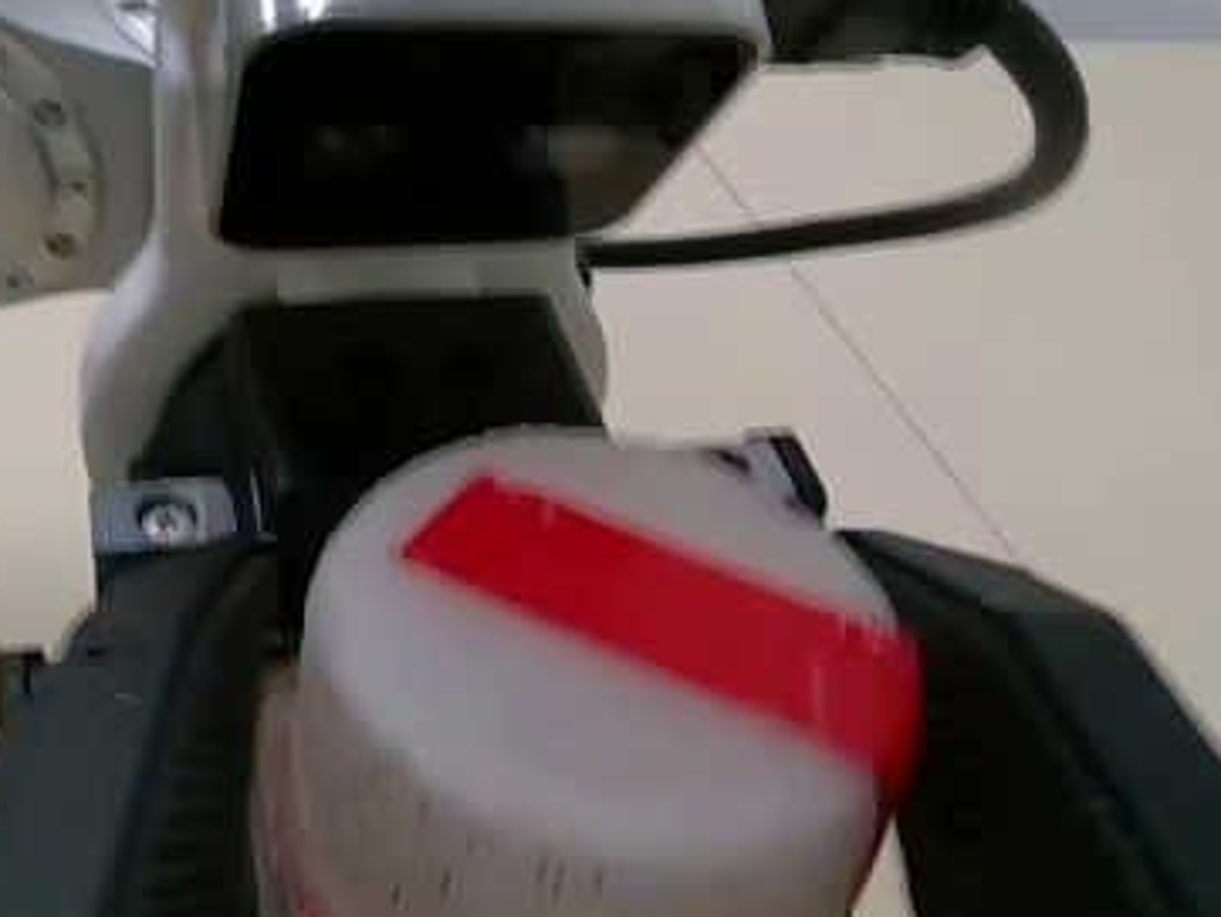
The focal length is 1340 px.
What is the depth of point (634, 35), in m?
0.10
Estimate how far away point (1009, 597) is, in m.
0.08
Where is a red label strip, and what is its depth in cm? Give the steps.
Position in the image: (826, 671)
Endpoints: (453, 494), (914, 728)
Size in pixels = sqrt((914 - 453)^2 + (728 - 494)^2) = 517 px
True size ≈ 3.4 cm
Depth = focal length * true size / size in pixels = 1340 * 3.4 / 517 = 8.8 cm
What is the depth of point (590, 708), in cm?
8.0
